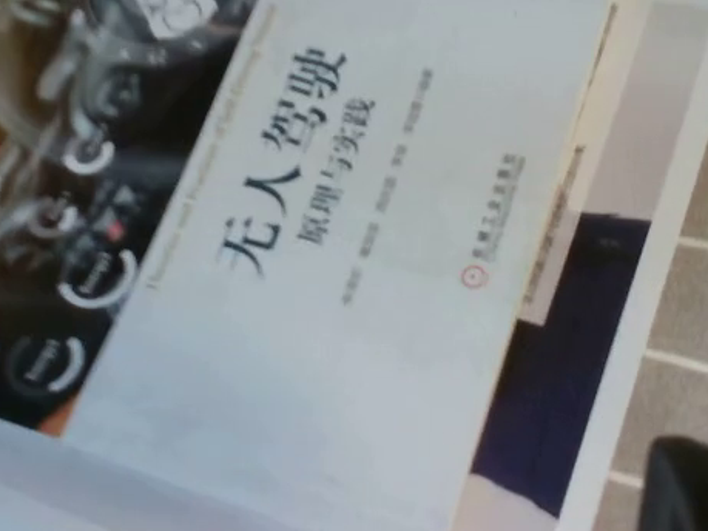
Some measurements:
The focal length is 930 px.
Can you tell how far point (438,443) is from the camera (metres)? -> 0.255 m
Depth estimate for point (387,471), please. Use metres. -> 0.255 m
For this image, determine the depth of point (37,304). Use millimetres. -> 286 mm
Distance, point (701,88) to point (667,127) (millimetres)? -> 16 mm
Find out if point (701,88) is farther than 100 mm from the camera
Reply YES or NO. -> YES
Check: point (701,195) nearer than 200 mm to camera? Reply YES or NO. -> NO
